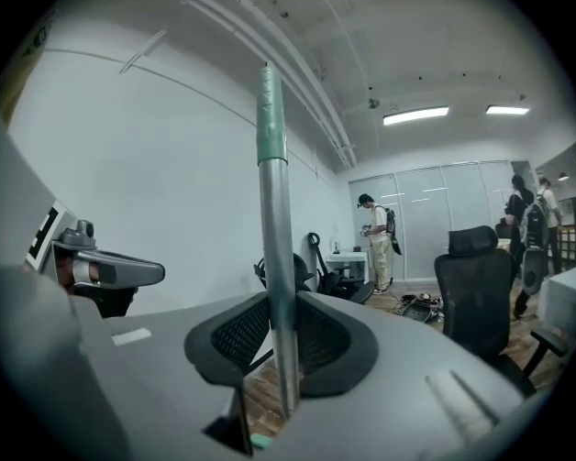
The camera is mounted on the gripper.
- Ranking the point at column 391, row 237 and the point at column 395, row 192 by distance from the camera, which comes out farther?
- The point at column 395, row 192 lies farther out.
- Could you estimate how far the point at column 397, row 235 is from the camera, in centimeters?
- Around 247 cm.
- Point to a person.
- column 379, row 235
